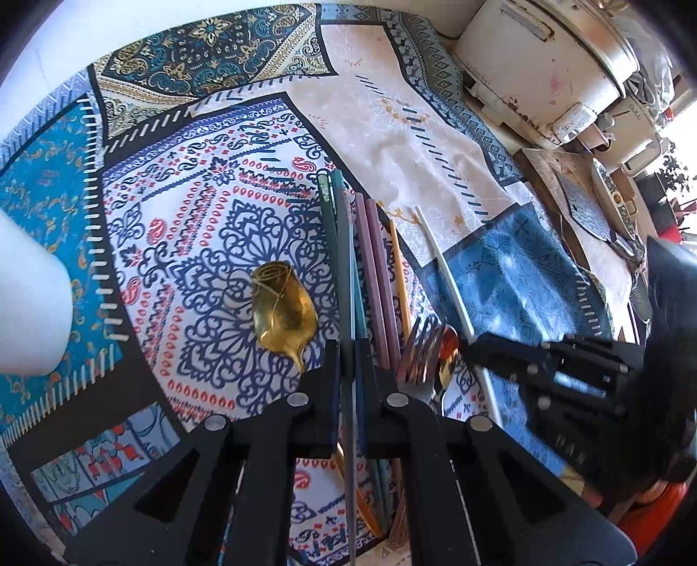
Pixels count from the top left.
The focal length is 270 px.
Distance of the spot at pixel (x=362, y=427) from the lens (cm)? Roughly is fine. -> 8 cm
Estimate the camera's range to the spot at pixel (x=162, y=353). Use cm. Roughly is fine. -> 12 cm
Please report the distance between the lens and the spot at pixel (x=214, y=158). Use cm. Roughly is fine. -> 16 cm
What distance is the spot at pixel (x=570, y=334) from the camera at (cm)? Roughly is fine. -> 14 cm
